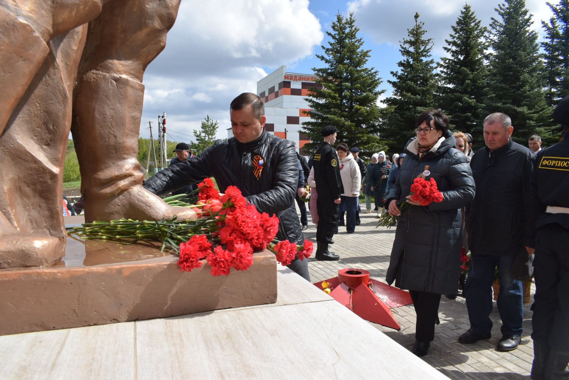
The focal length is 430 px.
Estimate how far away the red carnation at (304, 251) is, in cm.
229.7
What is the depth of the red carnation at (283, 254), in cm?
214.8
